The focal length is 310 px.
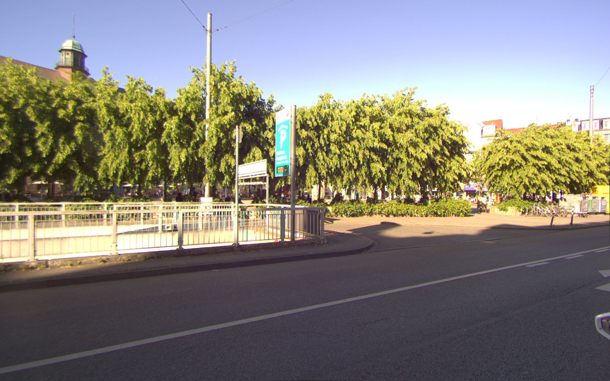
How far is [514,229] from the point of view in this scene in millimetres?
14499

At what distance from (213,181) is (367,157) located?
941 cm

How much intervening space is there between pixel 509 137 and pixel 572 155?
588cm

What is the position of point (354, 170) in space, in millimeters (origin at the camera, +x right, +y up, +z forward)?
(2927, 1331, 19410)

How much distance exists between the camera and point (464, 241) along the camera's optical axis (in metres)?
10.9

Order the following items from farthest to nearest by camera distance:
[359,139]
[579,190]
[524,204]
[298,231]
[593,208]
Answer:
[579,190] → [593,208] → [524,204] → [359,139] → [298,231]

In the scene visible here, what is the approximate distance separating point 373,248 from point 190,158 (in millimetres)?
11416

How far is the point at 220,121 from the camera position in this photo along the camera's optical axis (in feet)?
52.4

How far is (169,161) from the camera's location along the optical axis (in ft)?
51.9

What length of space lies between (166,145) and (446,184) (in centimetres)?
1810

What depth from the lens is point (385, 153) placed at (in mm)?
20047

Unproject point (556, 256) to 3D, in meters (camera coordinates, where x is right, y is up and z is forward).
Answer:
(6.19, -1.52, 7.77)

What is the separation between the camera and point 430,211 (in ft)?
70.2

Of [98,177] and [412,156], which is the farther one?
[412,156]

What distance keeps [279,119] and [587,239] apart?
1141cm

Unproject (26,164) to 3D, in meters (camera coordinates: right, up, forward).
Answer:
(-13.14, 1.27, 14.64)

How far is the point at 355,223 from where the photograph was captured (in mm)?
15736

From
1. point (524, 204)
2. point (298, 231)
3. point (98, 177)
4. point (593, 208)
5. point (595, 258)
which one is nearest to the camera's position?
point (595, 258)

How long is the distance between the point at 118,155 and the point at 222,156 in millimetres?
4930

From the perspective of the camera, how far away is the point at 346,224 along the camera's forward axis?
589 inches

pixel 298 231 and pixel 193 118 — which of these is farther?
pixel 193 118

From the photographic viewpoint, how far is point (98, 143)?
52.2 feet
